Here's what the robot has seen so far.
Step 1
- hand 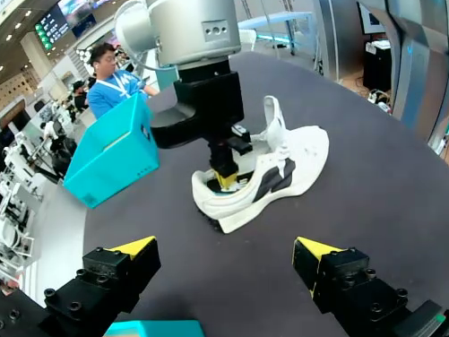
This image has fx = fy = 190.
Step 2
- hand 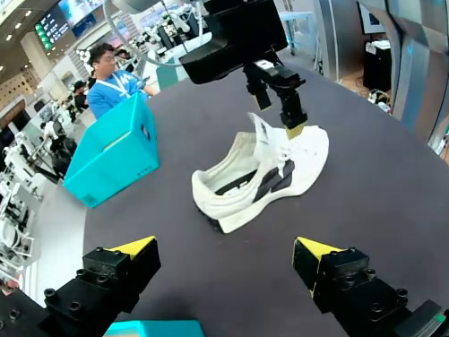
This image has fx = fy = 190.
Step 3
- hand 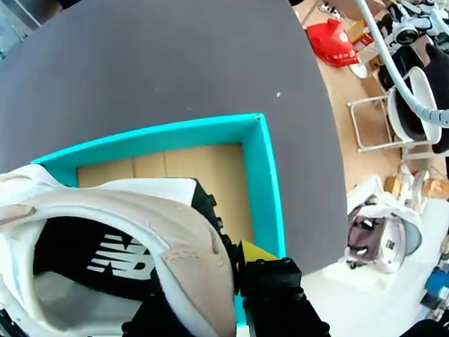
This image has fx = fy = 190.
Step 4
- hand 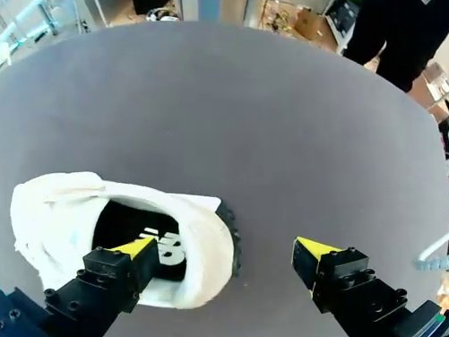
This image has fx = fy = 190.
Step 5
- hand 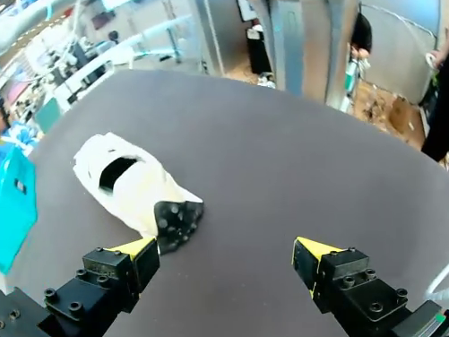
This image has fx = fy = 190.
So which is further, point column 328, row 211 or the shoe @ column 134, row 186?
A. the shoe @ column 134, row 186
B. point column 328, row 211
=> B
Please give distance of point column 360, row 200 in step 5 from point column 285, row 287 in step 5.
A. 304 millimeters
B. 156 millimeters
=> B
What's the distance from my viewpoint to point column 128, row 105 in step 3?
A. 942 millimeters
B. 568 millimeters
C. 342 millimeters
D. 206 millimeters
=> C
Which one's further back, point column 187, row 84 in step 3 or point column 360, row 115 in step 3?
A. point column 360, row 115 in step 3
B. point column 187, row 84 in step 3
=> A
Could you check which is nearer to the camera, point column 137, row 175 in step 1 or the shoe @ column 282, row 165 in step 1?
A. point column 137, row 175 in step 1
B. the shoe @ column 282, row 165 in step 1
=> B
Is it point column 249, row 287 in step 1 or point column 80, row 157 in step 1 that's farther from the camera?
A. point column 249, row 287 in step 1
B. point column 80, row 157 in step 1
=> B
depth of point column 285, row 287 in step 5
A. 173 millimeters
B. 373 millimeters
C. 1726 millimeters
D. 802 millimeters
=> A
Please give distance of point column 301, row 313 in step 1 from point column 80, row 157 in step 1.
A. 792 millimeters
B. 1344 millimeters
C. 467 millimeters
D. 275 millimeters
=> A
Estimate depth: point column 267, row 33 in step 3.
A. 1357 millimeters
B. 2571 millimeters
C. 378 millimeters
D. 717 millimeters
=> C
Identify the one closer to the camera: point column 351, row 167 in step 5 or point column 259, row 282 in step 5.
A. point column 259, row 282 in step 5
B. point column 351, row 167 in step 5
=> A
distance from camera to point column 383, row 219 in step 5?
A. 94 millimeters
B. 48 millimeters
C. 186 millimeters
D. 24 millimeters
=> C
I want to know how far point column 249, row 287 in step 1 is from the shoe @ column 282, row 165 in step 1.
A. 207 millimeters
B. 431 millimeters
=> A
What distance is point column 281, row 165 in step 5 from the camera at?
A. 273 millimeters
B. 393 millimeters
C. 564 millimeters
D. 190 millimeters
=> A
